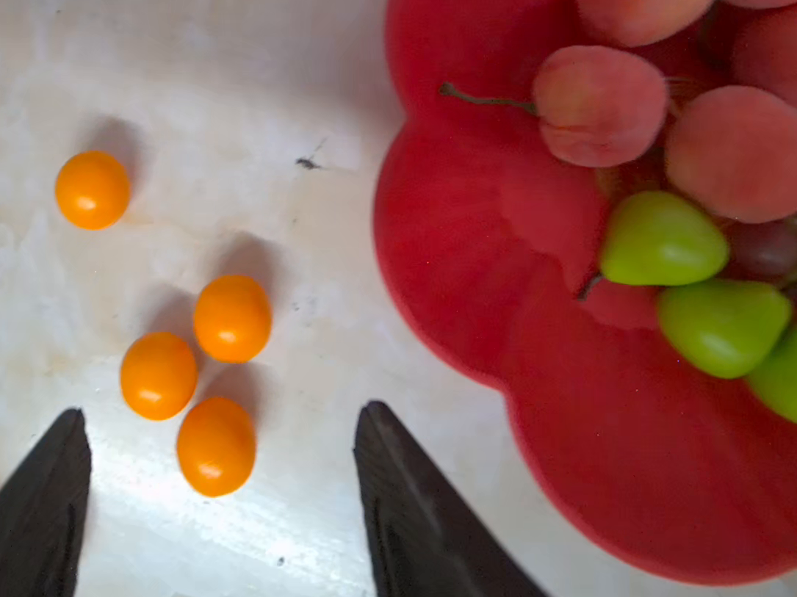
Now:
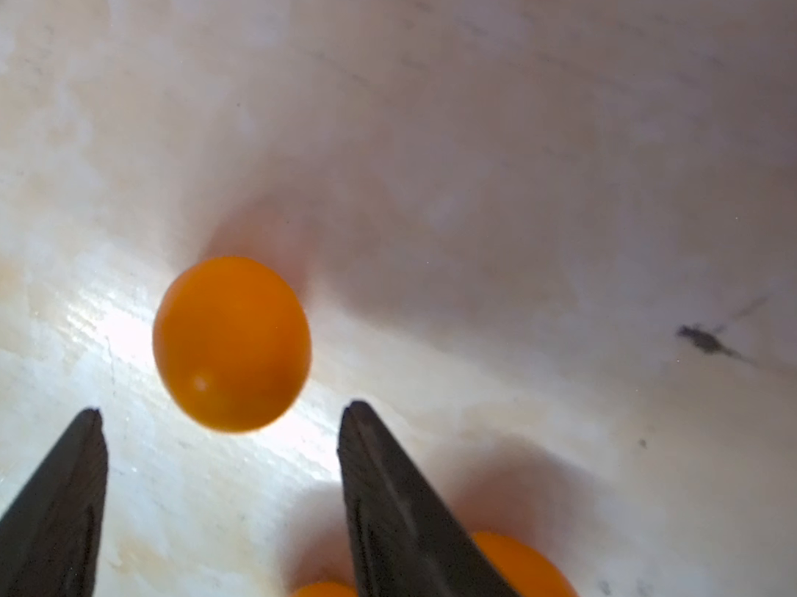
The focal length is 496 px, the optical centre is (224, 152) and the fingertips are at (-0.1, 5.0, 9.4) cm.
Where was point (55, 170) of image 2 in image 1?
[9, 136]
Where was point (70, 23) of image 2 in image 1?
[17, 63]
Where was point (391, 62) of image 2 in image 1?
[162, 62]
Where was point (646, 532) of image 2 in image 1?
[306, 267]
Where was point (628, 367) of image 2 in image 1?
[280, 184]
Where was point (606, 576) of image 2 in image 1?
[294, 299]
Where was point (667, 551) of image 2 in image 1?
[317, 276]
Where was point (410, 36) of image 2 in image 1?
[168, 49]
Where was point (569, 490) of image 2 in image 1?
[268, 253]
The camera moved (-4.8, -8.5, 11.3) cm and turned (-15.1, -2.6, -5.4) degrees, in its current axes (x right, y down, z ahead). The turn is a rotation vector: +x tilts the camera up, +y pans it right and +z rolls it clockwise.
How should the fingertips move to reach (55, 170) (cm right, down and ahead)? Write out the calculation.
In image 1: (9, 136)
Lens distortion: small
Without the rotation = (9, 136) rotated by (15.1, 2.6, 5.4) degrees = (34, -18)
Disparity in y = -18 − 170 = -188 px
Pixels from centre = -18 − 152 = -170 px
Depth = (focal length × move down − pixels from centre × move ahead) / disparity = (496 × (-8.5) − (-170) × 11.3) / (-188) = (-4216 − (-1921)) / (-188) = -2295 / (-188) = 12.2 cm
Right of the camera = (x − centre x) × depth / focal length = (55 − 224) × 12.2 / 496 = -4.2 cm
Down from the camera = (y − centre y) × depth / focal length = (170 − 152) × 12.2 / 496 = 0.4 cm
From the fingertips = (right, down, depth) − fingertips = (-4.2, 0.4, 12.2) − (-0.1, 5.0, 9.4) = (-4.1, -4.6, 2.8) cm
Between the fingers? no
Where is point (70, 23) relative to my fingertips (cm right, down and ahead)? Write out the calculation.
In image 1: (17, 63)
Lens distortion: small
Without the rotation = (17, 63) rotated by (15.1, 2.6, 5.4) degrees = (42, -99)
Disparity in y = -99 − 23 = -122 px
Pixels from centre = -99 − 152 = -251 px
Depth = (focal length × move down − pixels from centre × move ahead) / disparity = (496 × (-8.5) − (-251) × 11.3) / (-122) = (-4216 − (-2836.3)) / (-122) = -1379.7 / (-122) = 11.3 cm
Right of the camera ≈ -3.5 cm
Down from the camera ≈ -2.7 cm
From the fingertips = (right, down, depth) − fingertips = (-3.5, -2.7, 11.3) − (-0.1, 5.0, 9.4) = (-3.4, -7.7, 1.9) cm
Between the fingers? no
